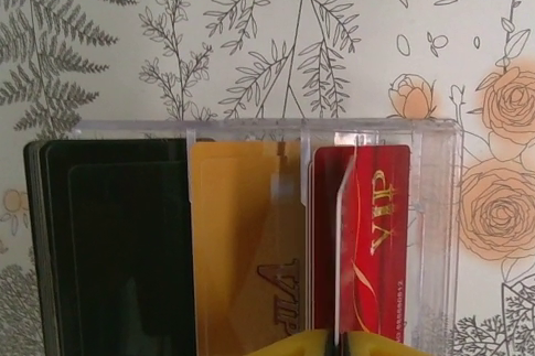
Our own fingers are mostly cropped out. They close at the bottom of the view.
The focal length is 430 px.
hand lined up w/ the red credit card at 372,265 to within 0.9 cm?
no
